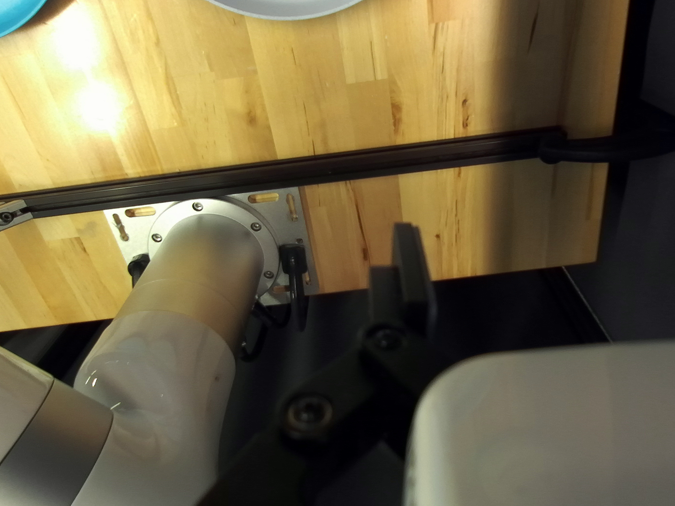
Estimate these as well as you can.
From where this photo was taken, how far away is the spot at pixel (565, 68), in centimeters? Somewhere near 40.0 cm.
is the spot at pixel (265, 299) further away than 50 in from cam No.
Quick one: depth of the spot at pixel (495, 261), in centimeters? The spot at pixel (495, 261) sits about 50.2 cm away.
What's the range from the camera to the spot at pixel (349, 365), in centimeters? Roughly 10.4 cm from the viewpoint.
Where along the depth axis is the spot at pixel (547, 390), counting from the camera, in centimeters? The spot at pixel (547, 390) sits about 7.1 cm away.
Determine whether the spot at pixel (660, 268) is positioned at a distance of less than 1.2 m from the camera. Yes.
